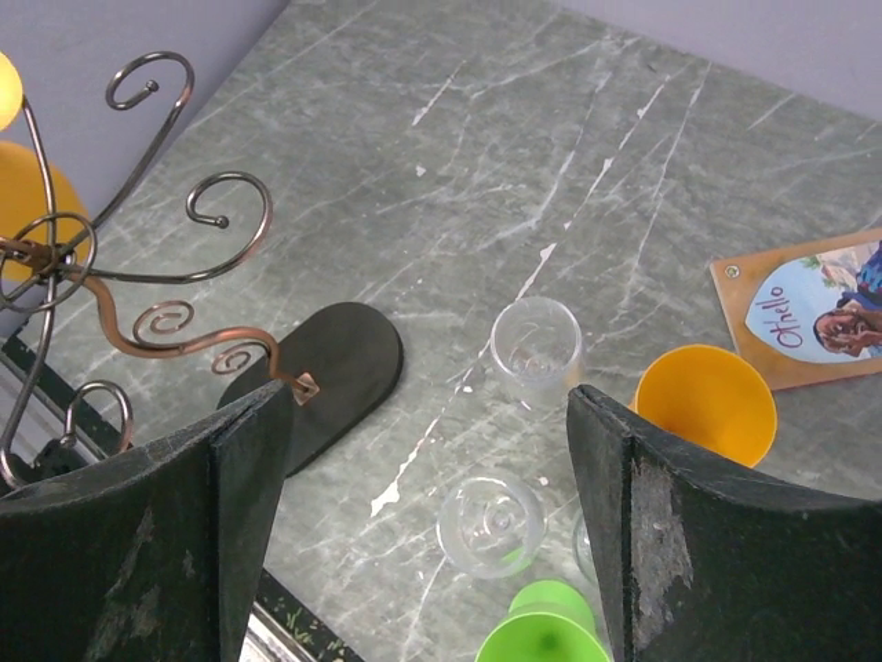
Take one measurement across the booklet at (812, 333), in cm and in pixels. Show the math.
Actual size ≈ 12.8 cm
Edge pixels: (795, 246), (822, 381)
Size in pixels = √((822 - 795)² + (381 - 246)²) = 138 px
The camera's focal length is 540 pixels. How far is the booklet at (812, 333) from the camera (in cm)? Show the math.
Distance = focal length · actual size / size in pixels = 540 · 12.8 / 138 = 50.1 cm
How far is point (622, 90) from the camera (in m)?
0.601
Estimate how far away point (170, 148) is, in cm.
70.4
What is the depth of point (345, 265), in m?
0.602
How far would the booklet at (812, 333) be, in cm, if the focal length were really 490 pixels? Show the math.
Distance = focal length · actual size / size in pixels = 490 · 12.8 / 138 = 45.4 cm
